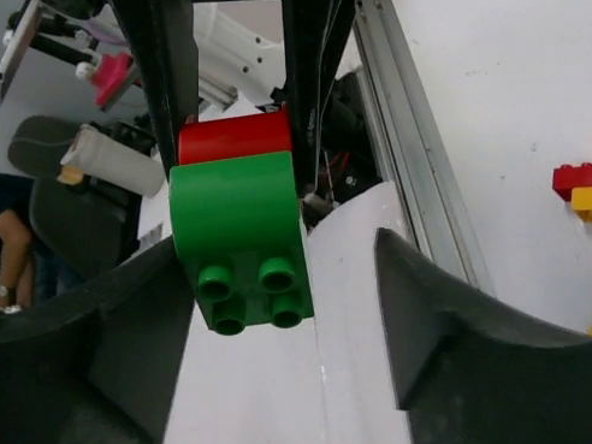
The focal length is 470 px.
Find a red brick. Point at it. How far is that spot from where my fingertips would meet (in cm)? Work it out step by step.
Where the fingertips would meet: at (286, 237), depth ≈ 14.9 cm
Red brick: at (231, 140), depth ≈ 13.1 cm
Ahead = object depth - fingertip depth = 13.1 - 14.9 = -1.8 cm
Right of the fingertips ≈ -1.4 cm
Down from the fingertips ≈ -2.9 cm
Distance = √(ahead² + right² + down²) = √((-1.8)² + (-1.4)² + (-2.9)²) = 3.7 cm
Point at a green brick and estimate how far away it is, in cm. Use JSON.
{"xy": [237, 228], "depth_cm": 11.3}
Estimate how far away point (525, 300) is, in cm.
40.4
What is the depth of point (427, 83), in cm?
58.5
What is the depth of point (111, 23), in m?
0.462
